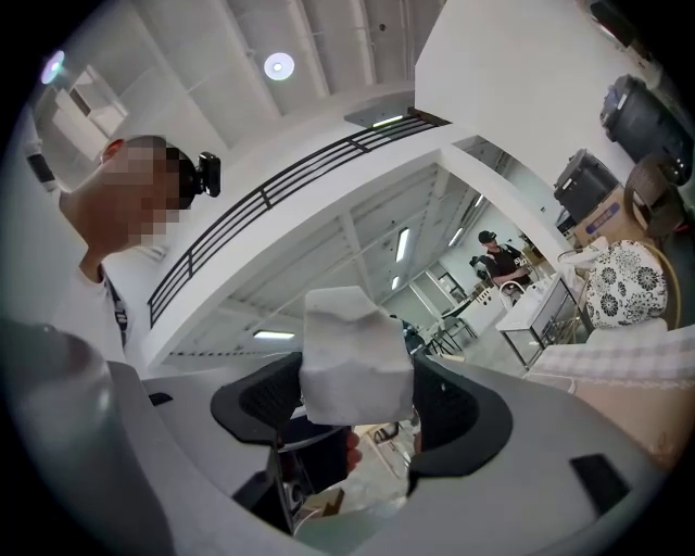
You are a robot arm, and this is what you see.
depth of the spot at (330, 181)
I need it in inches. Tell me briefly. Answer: From the viewpoint of this photo, the spot at (330, 181) is 61.0 in away.
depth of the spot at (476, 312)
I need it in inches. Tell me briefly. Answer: From the viewpoint of this photo, the spot at (476, 312) is 131.6 in away.
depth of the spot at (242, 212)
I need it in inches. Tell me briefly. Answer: From the viewpoint of this photo, the spot at (242, 212) is 73.0 in away.
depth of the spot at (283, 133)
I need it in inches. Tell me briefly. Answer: From the viewpoint of this photo, the spot at (283, 133) is 99.9 in away.
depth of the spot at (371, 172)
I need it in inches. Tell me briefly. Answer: From the viewpoint of this photo, the spot at (371, 172) is 59.4 in away.
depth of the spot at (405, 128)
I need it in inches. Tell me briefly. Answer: From the viewpoint of this photo, the spot at (405, 128) is 80.8 in away.
